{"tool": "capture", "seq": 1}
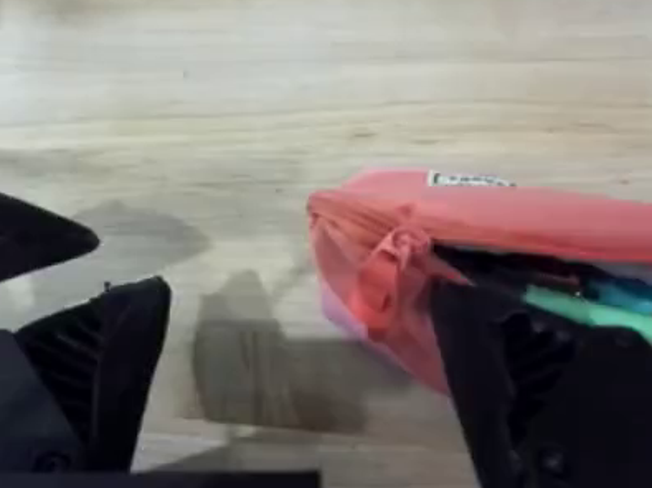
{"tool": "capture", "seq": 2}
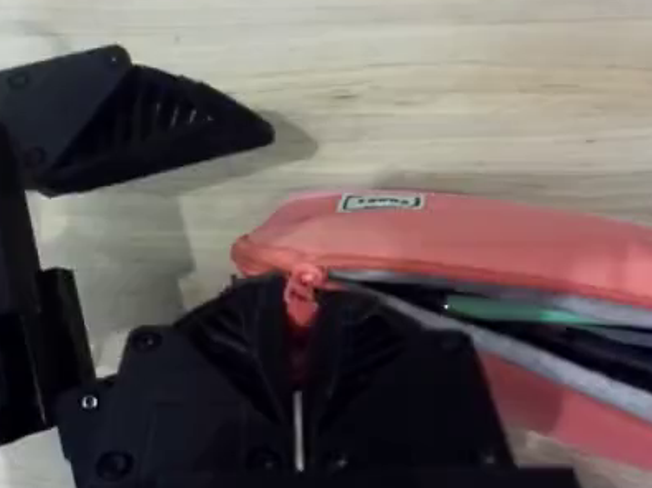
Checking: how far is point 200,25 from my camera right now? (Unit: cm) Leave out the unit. 33.3
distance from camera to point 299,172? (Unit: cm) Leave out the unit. 32.0
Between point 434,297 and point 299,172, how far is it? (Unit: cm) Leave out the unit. 13.7
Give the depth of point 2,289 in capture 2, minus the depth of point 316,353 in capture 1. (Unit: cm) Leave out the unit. -9.7
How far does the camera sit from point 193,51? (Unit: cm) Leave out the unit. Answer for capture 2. 33.3
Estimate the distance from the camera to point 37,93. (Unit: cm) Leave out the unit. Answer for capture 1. 33.4
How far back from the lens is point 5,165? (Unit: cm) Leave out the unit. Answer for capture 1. 33.2
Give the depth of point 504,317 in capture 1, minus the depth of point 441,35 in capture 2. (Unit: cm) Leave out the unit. -15.4
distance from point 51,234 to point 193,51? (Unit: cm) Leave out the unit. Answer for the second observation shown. 13.4
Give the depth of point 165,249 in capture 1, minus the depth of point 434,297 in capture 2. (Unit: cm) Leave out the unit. 10.4
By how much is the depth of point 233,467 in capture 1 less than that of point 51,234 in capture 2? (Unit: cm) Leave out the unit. 5.3
